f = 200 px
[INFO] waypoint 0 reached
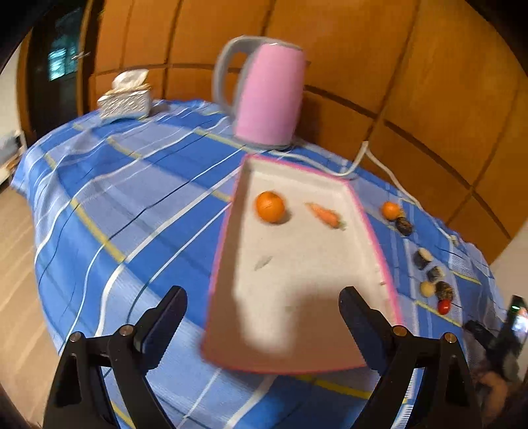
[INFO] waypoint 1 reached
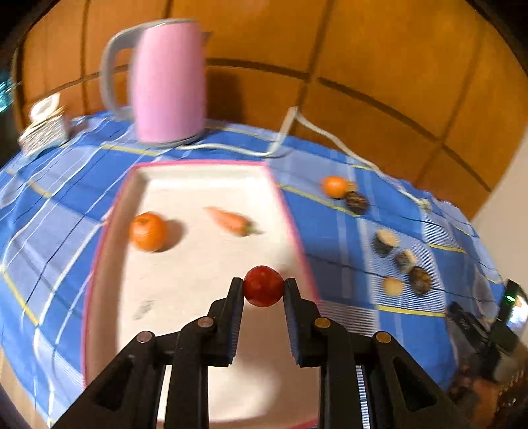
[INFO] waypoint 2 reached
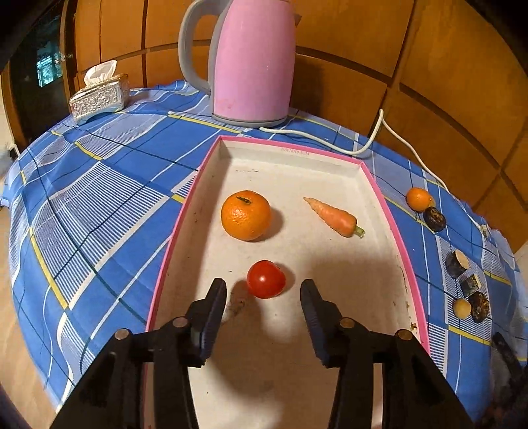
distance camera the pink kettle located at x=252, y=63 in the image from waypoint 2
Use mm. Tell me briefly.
That's 222 millimetres.
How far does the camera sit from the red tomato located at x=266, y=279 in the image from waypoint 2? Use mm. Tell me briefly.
It's roughly 127 millimetres from the lens.
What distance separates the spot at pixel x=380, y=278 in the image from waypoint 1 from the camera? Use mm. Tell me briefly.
I'd estimate 229 millimetres.
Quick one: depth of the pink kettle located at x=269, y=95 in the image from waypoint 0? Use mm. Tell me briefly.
Roughly 330 millimetres from the viewpoint.
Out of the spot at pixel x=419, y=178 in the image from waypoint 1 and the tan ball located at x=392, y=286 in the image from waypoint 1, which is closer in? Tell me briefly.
The tan ball located at x=392, y=286 in the image from waypoint 1 is closest.
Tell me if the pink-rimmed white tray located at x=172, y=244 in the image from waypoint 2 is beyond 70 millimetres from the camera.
yes
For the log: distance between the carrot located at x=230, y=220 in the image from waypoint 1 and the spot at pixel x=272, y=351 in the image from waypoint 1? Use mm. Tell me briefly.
My estimate is 135 millimetres.
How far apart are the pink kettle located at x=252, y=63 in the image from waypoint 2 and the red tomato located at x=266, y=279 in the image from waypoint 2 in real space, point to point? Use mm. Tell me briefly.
approx 291 millimetres
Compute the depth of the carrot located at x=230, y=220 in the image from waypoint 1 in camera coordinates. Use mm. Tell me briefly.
Its depth is about 212 millimetres.
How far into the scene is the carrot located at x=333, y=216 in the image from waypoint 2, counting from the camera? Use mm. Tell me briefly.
Roughly 183 millimetres from the viewpoint.
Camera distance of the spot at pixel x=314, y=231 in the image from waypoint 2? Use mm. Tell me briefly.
I'd estimate 185 millimetres.
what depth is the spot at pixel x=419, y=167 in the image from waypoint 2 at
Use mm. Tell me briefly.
I'd estimate 338 millimetres.
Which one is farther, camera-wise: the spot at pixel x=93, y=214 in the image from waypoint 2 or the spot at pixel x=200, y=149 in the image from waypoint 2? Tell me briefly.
It's the spot at pixel x=200, y=149 in the image from waypoint 2.
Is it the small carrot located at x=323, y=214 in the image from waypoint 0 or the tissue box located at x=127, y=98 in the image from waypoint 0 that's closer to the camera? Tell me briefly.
The nearer one is the small carrot.
